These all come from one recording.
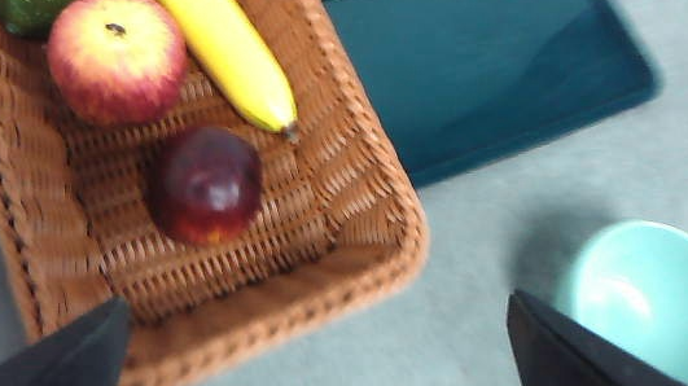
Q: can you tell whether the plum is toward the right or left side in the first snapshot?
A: Left.
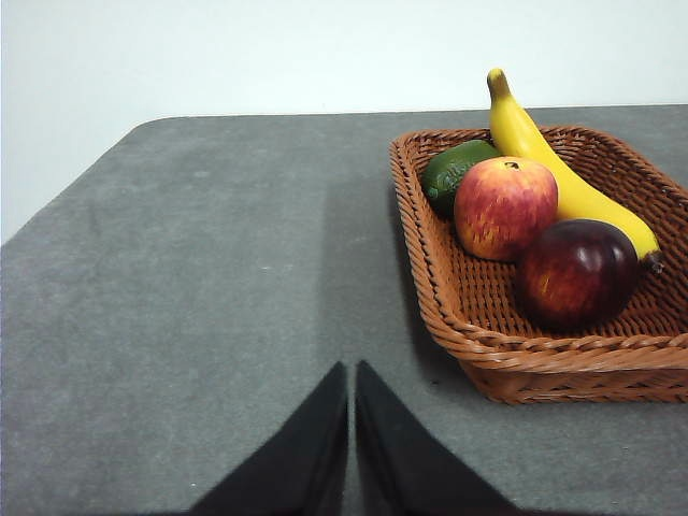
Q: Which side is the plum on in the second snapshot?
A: Right.
